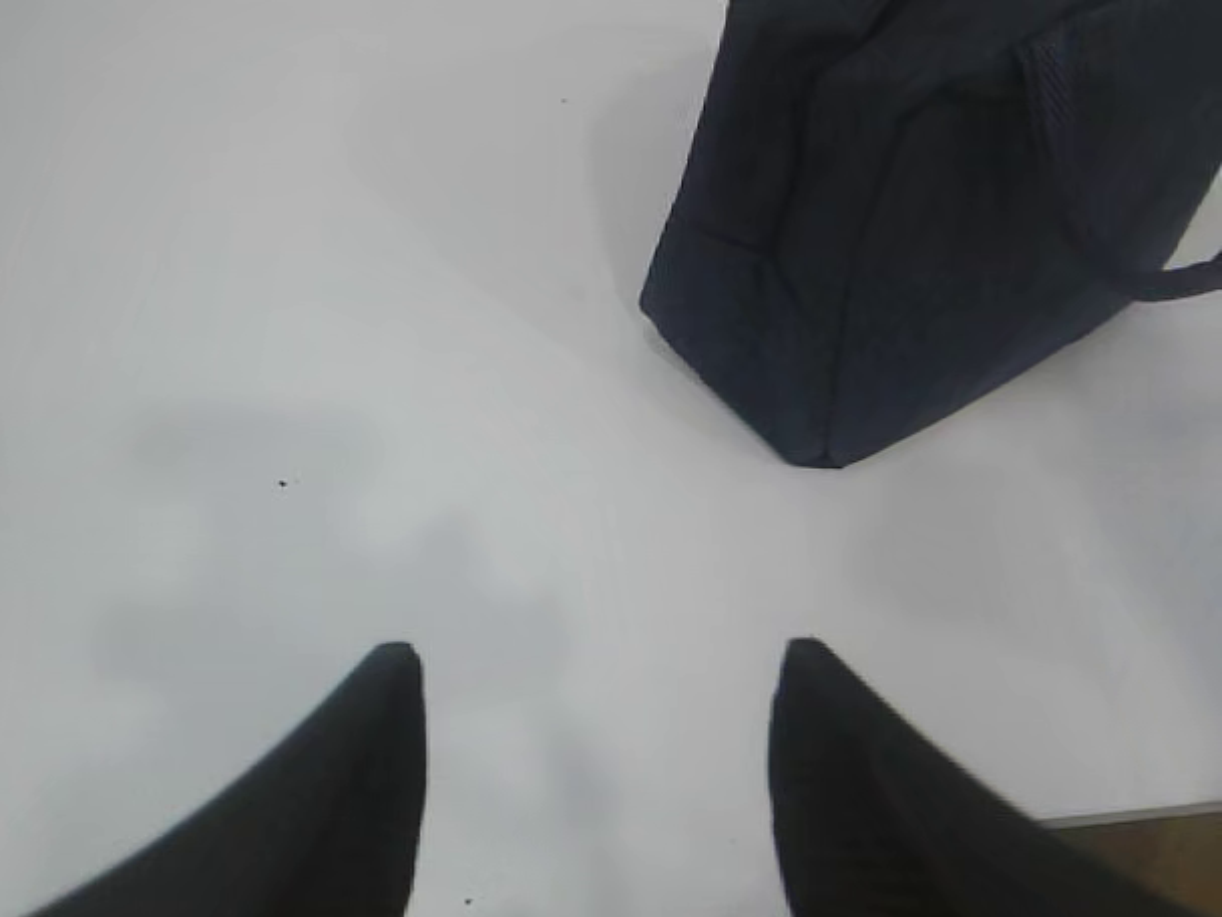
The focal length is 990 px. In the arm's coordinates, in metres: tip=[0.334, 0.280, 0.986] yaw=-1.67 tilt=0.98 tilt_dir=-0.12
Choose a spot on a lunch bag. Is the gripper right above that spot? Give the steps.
Lunch bag: pixel (921, 224)
Going straight down, the gripper lands: below the picture
Offset right in the picture: about 0.117 m
Offset up in the picture: about 0.220 m
Picture right, in the arm's axes = (cos(yaw), sin(yaw)) = (cos(-1.67), sin(-1.67)) = (-0.099, -0.995)
Picture up, in the arm's axes = (-sin(yaw), cos(yaw)) = (0.995, -0.099)
Move = offset right * picture right + offset up * picture up = 0.117 * (-0.099, -0.995) + 0.220 * (0.995, -0.099) = (0.207, -0.138) m
Goal = tip + move = (0.334, 0.280) + (0.207, -0.138) = (0.541, 0.142) m
Distance to move = sqrt(0.207^2 + (-0.138)^2) = 0.249 m
Lined up (within 0.02 m)? 0.249 >= 0.02, so no
